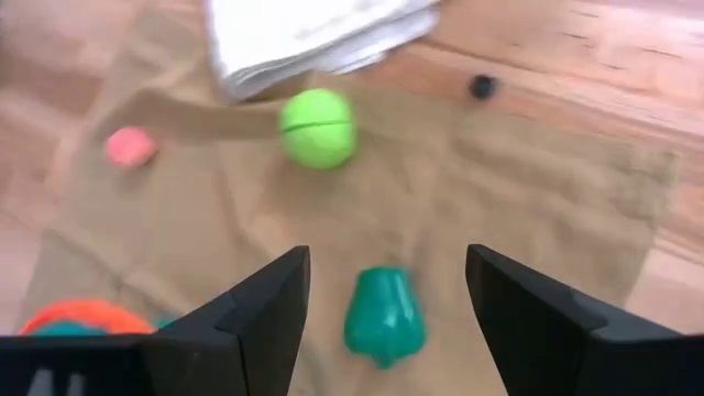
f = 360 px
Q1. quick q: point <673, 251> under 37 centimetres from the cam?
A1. yes

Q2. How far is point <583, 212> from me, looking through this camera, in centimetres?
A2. about 20 centimetres

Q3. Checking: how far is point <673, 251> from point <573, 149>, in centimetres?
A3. about 7 centimetres

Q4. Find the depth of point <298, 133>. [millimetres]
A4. about 223 millimetres

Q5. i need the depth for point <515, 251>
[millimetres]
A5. about 214 millimetres

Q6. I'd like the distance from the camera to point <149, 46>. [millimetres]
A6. about 324 millimetres

